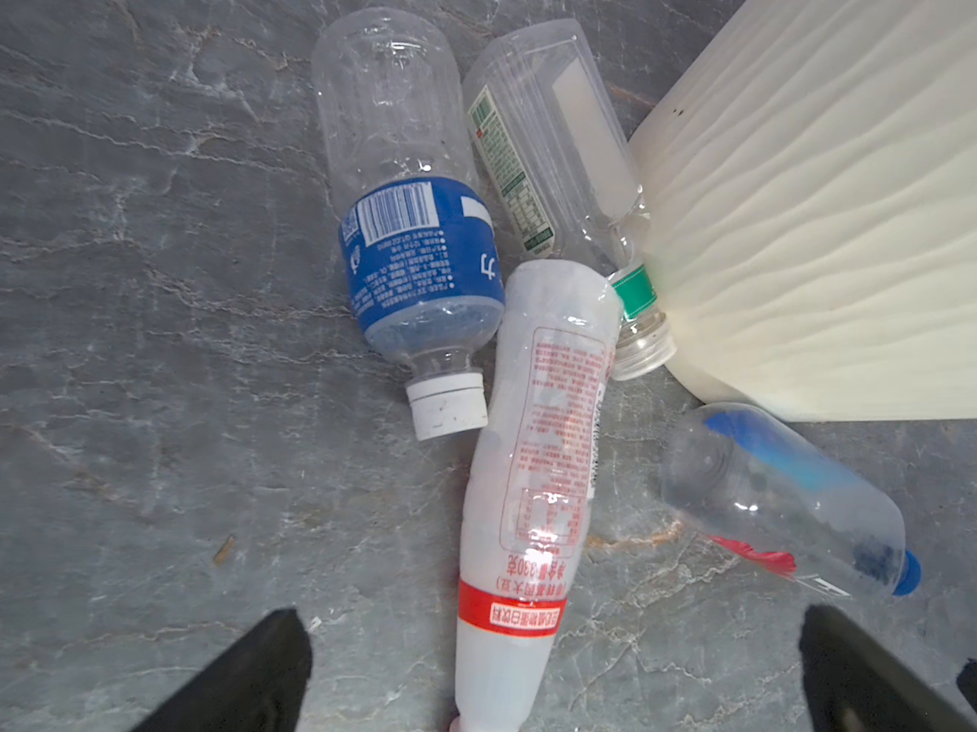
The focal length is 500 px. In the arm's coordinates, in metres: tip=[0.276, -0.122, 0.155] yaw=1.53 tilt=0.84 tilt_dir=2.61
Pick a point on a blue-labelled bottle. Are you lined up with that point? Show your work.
Blue-labelled bottle: at (413, 229)
Going straight down, the gripper lands at: (384, 558)
Offset right in the image ≈ -0.011 m (measured parallel to the ground, though from here the point appears right of the landing spot)
Offset up in the image ≈ 0.115 m
Image right, in the arm's axes = (cos(yaw), sin(yaw)) = (cos(1.53), sin(1.53)) = (0.041, 0.999)
Image up, in the arm's axes = (-sin(yaw), cos(yaw)) = (-0.999, 0.041)
Move = offset right × image right + offset up × image up = -0.011 × (0.041, 0.999) + 0.115 × (-0.999, 0.041) = (-0.115, -0.006) m
New position = tip + move = (0.276, -0.122) + (-0.115, -0.006) = (0.161, -0.128) m
Length of the move = √((-0.115)² + (-0.006)²) = 0.115 m
Lined up (within 0.02 m)? 0.115 ≥ 0.02, so no
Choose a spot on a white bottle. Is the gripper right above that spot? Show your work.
White bottle: at (536, 451)
Going straight down, the gripper lands at: (384, 558)
Offset right in the image ≈ 0.045 m
Offset up in the image ≈ 0.041 m
Image right, in the arm's axes = (cos(yaw), sin(yaw)) = (cos(1.53), sin(1.53)) = (0.041, 0.999)
Image up, in the arm's axes = (-sin(yaw), cos(yaw)) = (-0.999, 0.041)
Move = offset right × image right + offset up × image up = 0.045 × (0.041, 0.999) + 0.041 × (-0.999, 0.041) = (-0.039, 0.047) m
New position = tip + move = (0.276, -0.122) + (-0.039, 0.047) = (0.237, -0.075) m
Length of the move = √((-0.039)² + 0.047²) = 0.061 m
Lined up (within 0.02 m)? 0.061 ≥ 0.02, so no
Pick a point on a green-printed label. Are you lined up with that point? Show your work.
Green-printed label: at (634, 285)
Going straight down, the gripper lands at: (384, 558)
Offset right in the image ≈ 0.104 m
Offset up in the image ≈ 0.120 m
Image right, in the arm's axes = (cos(yaw), sin(yaw)) = (cos(1.53), sin(1.53)) = (0.041, 0.999)
Image up, in the arm's axes = (-sin(yaw), cos(yaw)) = (-0.999, 0.041)
Move = offset right × image right + offset up × image up = 0.104 × (0.041, 0.999) + 0.120 × (-0.999, 0.041) = (-0.116, 0.109) m
New position = tip + move = (0.276, -0.122) + (-0.116, 0.109) = (0.160, -0.013) m
Length of the move = √((-0.116)² + 0.109²) = 0.159 m
Lined up (within 0.02 m)? 0.159 ≥ 0.02, so no
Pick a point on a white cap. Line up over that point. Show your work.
White cap: at (447, 398)
Going straight down, the gripper lands at: (384, 558)
Offset right in the image ≈ 0.011 m
Offset up in the image ≈ 0.059 m
Image right, in the arm's axes = (cos(yaw), sin(yaw)) = (cos(1.53), sin(1.53)) = (0.041, 0.999)
Image up, in the arm's axes = (-sin(yaw), cos(yaw)) = (-0.999, 0.041)
Move = offset right × image right + offset up × image up = 0.011 × (0.041, 0.999) + 0.059 × (-0.999, 0.041) = (-0.058, 0.013) m
New position = tip + move = (0.276, -0.122) + (-0.058, 0.013) = (0.218, -0.109) m
Length of the move = √((-0.058)² + 0.013²) = 0.059 m
Already lined up (within 0.02 m)? 0.059 ≥ 0.02, so no
